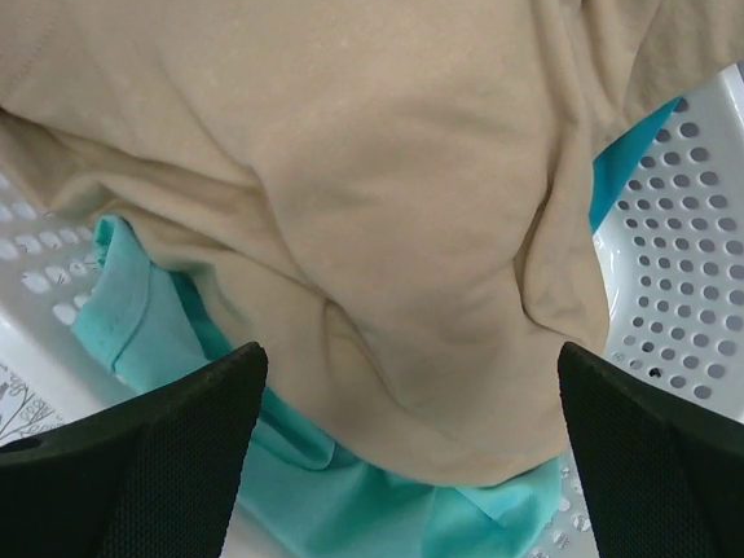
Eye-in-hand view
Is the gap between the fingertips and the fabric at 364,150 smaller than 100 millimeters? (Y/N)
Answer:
Y
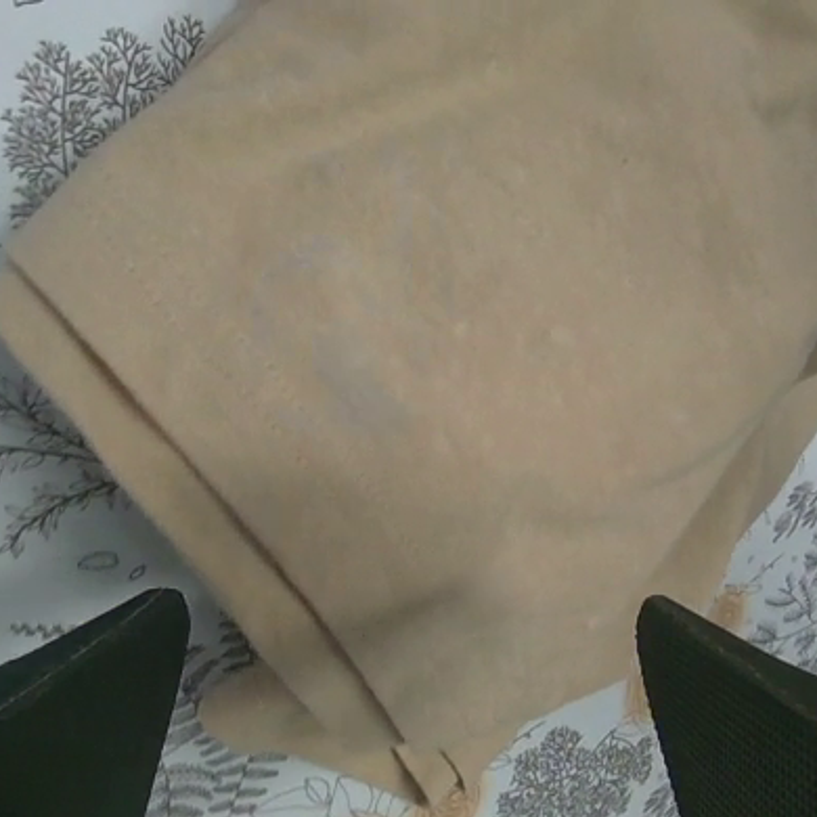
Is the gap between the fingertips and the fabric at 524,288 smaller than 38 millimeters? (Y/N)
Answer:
N
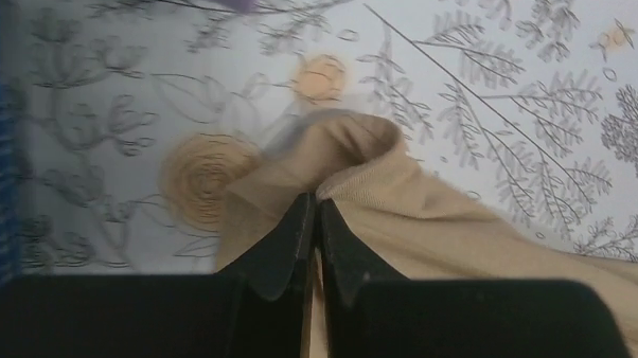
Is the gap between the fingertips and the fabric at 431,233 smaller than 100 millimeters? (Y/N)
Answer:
Y
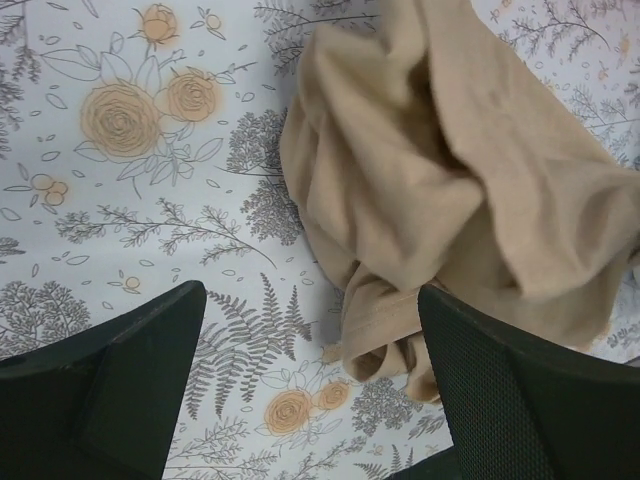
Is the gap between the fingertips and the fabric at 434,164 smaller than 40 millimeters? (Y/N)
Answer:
N
